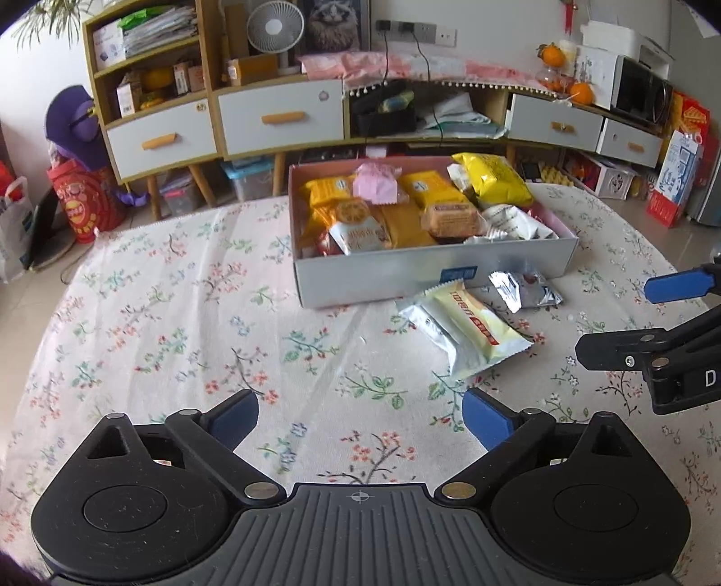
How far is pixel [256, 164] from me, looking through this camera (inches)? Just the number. 38.9
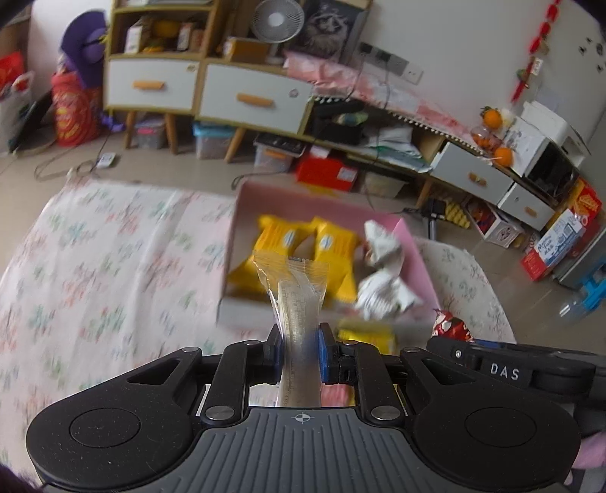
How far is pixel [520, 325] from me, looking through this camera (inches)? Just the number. 38.6
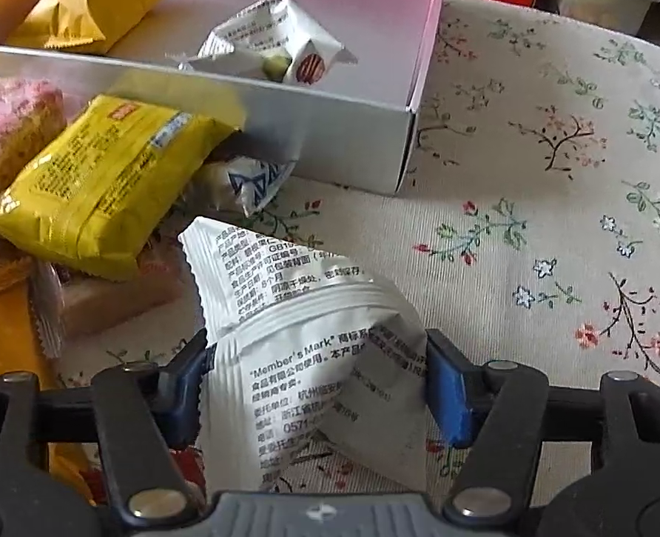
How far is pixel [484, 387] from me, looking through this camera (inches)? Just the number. 3.9
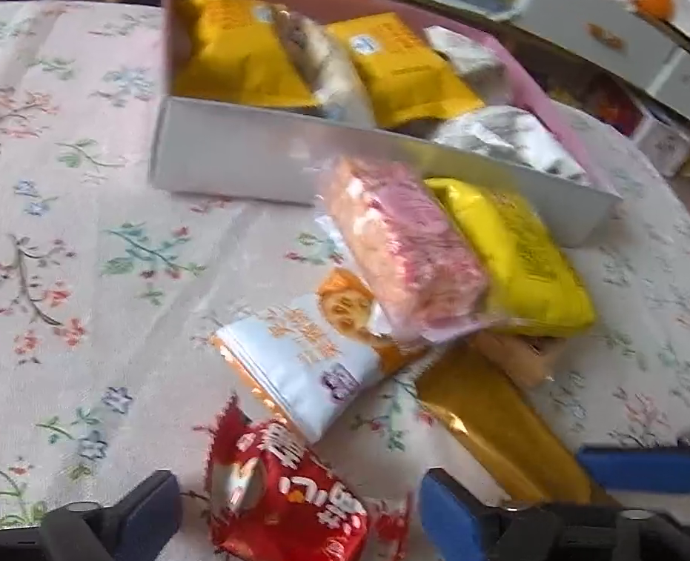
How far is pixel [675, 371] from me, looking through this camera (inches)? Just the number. 11.2
